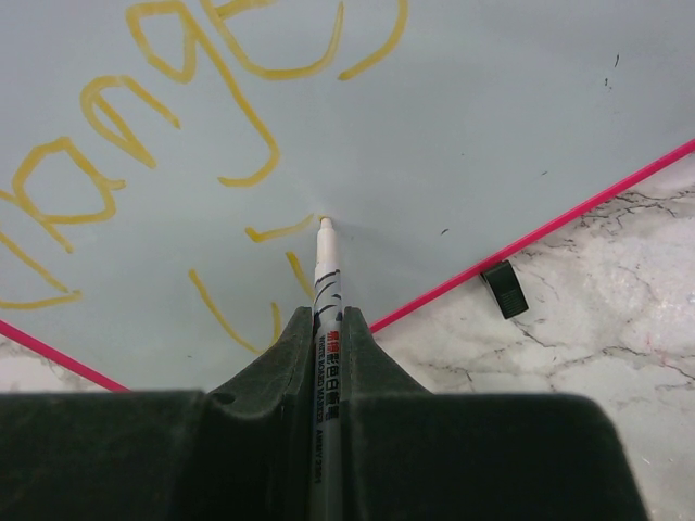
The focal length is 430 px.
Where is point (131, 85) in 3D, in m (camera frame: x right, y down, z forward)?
(-0.074, -0.060, 0.142)

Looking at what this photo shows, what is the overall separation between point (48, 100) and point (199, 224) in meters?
0.064

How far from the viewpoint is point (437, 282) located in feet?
0.691

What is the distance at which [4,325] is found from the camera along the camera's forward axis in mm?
182

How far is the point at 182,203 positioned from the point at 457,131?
11.3 cm

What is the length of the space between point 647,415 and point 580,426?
8.62 inches

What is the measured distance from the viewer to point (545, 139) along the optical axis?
17.8 centimetres

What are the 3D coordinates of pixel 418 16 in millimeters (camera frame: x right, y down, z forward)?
(24, -86, 148)

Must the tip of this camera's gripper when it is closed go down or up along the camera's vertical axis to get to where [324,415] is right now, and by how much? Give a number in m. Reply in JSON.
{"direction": "down", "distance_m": 0.018}

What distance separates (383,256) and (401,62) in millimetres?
84

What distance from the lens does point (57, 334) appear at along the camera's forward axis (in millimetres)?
189

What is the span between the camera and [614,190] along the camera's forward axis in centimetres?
20.1

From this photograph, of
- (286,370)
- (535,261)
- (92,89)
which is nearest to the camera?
(286,370)

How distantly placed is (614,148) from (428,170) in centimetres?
8.5

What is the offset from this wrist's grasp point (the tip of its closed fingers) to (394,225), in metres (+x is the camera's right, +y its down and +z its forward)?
(0.026, -0.037, 0.043)

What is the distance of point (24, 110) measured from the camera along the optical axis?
0.140m

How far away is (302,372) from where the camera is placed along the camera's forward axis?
96 mm

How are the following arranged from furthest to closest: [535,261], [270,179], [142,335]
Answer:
[535,261], [142,335], [270,179]

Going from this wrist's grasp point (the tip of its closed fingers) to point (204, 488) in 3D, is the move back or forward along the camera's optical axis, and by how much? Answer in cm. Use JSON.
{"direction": "back", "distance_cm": 10.9}

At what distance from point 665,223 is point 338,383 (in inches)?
7.64

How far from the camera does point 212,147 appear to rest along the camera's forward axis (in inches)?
6.22

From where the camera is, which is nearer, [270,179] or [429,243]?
[270,179]

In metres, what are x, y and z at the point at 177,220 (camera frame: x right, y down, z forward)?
(-0.069, -0.017, 0.170)

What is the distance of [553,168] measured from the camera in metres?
0.187

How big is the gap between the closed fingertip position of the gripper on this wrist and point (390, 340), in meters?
0.107

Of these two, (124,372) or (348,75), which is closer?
(348,75)

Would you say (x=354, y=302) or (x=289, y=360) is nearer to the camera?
(x=289, y=360)
